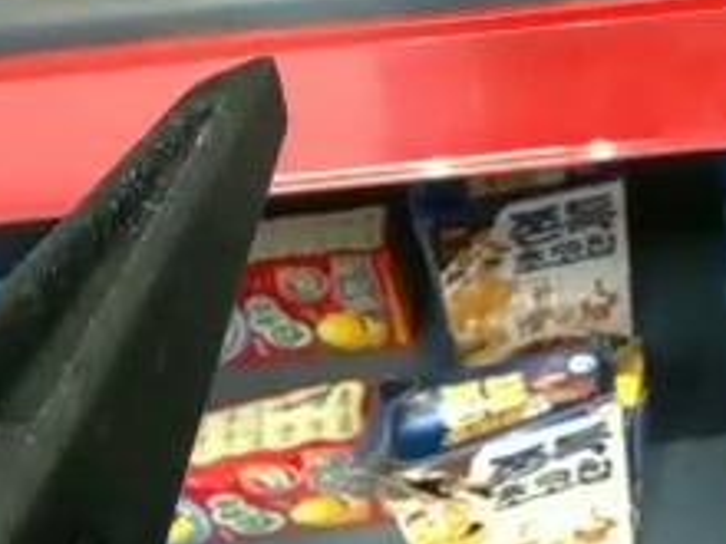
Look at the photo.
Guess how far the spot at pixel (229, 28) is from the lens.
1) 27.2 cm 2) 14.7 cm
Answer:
1)
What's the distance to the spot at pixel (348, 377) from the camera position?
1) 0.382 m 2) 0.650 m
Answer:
2)
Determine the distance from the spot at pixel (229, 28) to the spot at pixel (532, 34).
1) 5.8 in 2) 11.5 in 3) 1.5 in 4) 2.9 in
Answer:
4)
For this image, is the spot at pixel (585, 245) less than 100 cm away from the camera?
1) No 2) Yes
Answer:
2)
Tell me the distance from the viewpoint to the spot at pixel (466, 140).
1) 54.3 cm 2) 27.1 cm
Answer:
2)
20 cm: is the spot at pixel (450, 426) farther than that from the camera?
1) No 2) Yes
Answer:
2)
